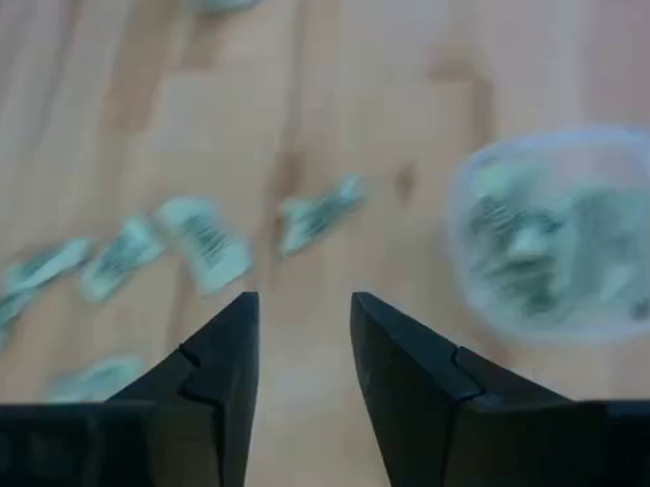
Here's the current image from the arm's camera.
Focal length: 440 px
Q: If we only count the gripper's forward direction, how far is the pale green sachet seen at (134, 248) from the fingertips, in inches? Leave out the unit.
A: 5.9
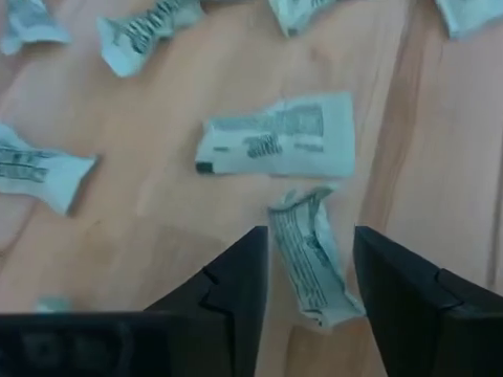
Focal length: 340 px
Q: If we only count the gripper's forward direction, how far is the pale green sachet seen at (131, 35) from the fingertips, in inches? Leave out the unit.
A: 2.7
